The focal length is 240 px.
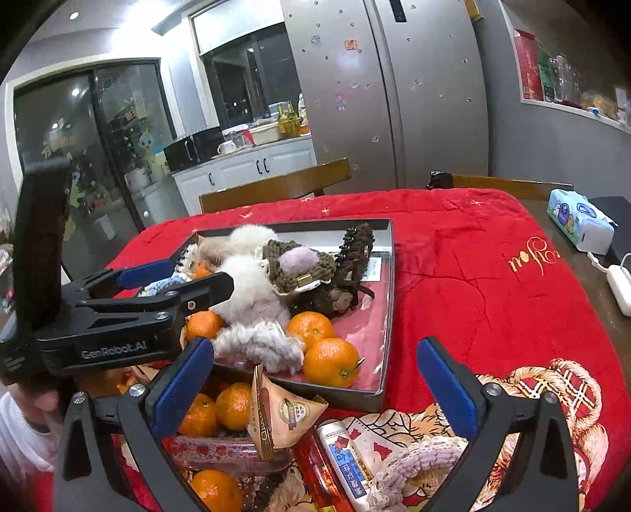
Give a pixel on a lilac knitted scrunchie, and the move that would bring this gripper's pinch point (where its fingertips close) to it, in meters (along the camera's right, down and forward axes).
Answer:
(418,461), offset (0.058, 0.074, -0.034)

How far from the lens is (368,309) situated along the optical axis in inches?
8.55

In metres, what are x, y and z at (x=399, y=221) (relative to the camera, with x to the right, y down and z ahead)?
(0.126, -0.069, 0.343)

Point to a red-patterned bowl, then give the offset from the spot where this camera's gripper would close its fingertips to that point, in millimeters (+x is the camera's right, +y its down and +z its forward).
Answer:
(221, 449), offset (-60, 77, -18)

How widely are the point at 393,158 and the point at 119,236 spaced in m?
1.923

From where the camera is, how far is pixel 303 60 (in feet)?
2.677

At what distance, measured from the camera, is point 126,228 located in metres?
1.467

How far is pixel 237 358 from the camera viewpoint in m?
0.154

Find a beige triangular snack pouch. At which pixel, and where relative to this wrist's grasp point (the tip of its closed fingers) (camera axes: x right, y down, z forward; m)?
(284, 410), offset (-0.018, 0.044, -0.009)

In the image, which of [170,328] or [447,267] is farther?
[447,267]

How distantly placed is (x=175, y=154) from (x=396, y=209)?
197.4 cm

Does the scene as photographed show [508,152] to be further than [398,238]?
Yes

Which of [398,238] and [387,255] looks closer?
[387,255]

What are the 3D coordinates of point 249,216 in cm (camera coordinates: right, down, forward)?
(-13.3, -10.5, 47.5)

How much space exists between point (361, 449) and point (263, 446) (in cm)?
6.7

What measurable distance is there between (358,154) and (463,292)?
3.390 feet

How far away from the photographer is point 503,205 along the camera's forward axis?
12.49 inches

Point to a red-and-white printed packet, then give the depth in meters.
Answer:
(347,453), 0.118 meters

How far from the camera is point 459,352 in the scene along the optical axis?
0.535 feet

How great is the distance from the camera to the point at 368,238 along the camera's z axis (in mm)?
261

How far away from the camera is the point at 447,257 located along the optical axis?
255 mm
